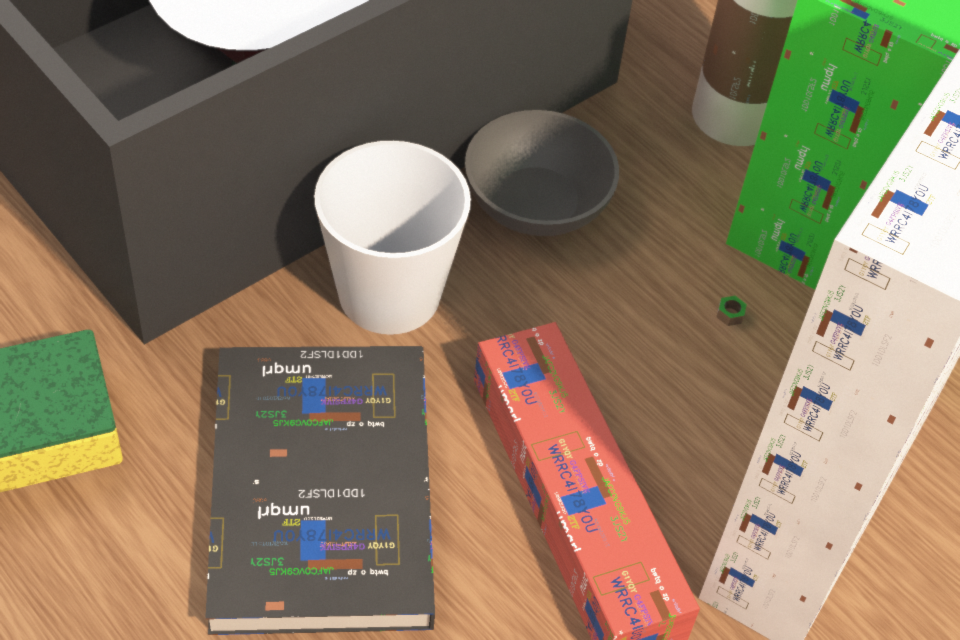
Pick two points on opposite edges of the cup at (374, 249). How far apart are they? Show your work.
Real size ≈ 11.1 cm
Edge pixels: (352, 320), (410, 143)
Apparent size = √((410 − 352)² + (320 − 143)²) = 186 px
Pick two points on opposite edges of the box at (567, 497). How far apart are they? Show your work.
Real size ≈ 5.8 cm
Edge pixels: (535, 514), (628, 468)
Apparent size = √((628 − 535)² + (514 − 468)²) = 104 px
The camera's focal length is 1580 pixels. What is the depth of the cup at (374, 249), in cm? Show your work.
Depth = focal length × real size / apparent size = 1580 × 11.1 / 186 = 94.3 cm
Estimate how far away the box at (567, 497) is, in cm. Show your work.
Depth = focal length × real size / apparent size = 1580 × 5.8 / 104 = 88.1 cm
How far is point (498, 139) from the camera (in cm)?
102.7
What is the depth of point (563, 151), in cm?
103.6
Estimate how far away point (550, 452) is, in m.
0.86
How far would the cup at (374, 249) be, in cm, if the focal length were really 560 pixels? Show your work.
Depth = focal length × real size / apparent size = 560 × 11.1 / 186 = 33.4 cm
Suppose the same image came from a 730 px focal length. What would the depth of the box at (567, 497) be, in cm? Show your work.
Depth = focal length × real size / apparent size = 730 × 5.8 / 104 = 40.7 cm
